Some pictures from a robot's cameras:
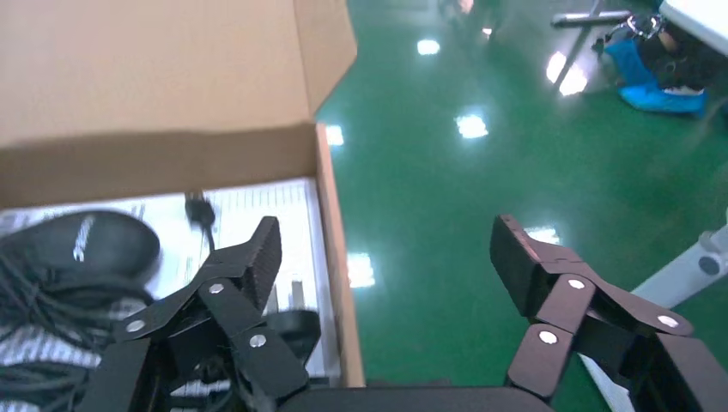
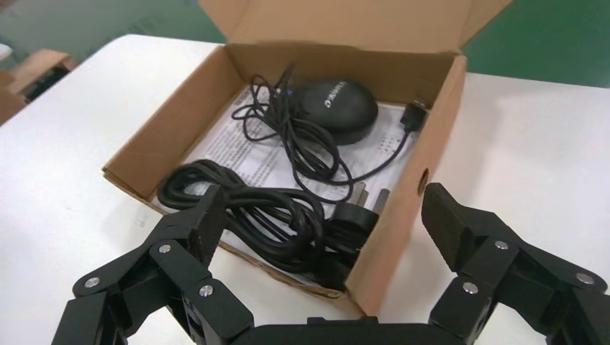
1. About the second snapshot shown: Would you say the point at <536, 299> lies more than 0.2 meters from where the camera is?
no
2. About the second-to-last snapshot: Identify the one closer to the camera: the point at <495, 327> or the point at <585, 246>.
the point at <495, 327>
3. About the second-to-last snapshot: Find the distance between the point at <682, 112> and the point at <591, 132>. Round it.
0.5 meters
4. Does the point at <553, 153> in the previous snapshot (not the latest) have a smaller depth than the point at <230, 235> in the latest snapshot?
no
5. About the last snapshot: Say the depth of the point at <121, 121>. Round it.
0.4 meters
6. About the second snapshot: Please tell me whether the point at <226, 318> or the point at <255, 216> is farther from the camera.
the point at <255, 216>
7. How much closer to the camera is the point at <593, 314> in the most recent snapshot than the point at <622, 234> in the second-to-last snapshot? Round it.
1.1 meters
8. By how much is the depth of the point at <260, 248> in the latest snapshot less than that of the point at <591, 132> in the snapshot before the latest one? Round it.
1.3 meters
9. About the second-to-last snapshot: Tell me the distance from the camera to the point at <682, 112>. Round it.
1.6 meters
